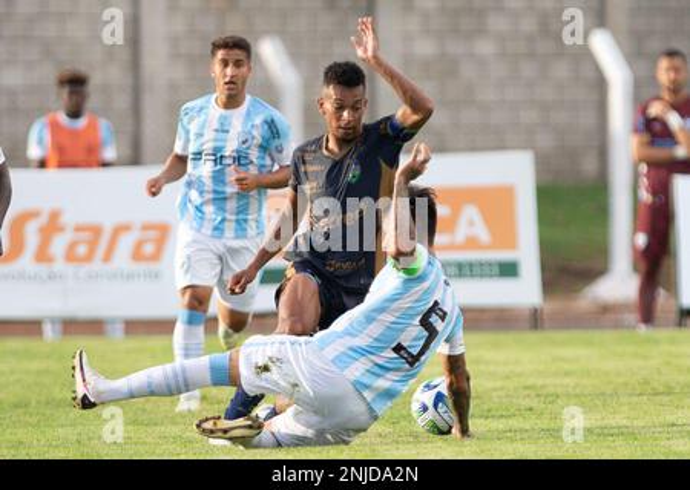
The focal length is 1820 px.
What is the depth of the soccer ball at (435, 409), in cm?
993.8
